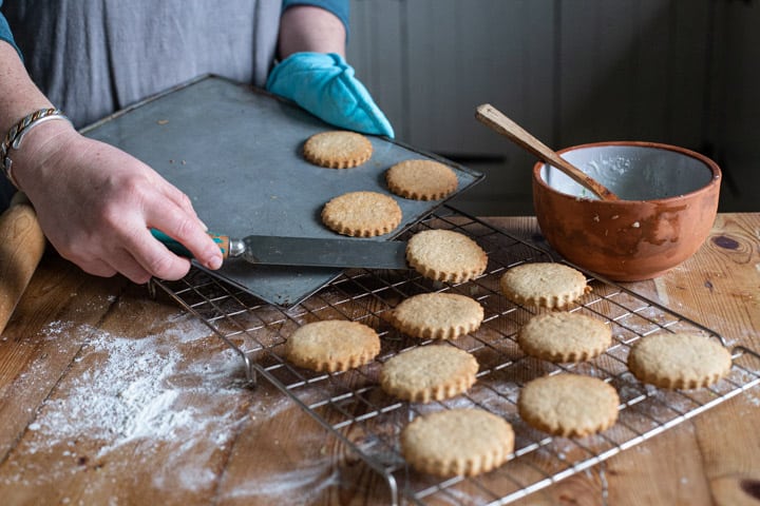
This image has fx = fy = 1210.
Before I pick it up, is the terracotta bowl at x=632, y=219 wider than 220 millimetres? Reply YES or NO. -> NO
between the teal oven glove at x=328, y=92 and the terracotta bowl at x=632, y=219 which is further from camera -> teal oven glove
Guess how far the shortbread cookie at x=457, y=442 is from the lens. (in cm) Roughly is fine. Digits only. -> 76
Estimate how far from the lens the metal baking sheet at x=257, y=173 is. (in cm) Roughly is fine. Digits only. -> 105
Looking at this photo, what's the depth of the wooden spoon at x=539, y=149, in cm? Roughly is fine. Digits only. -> 99
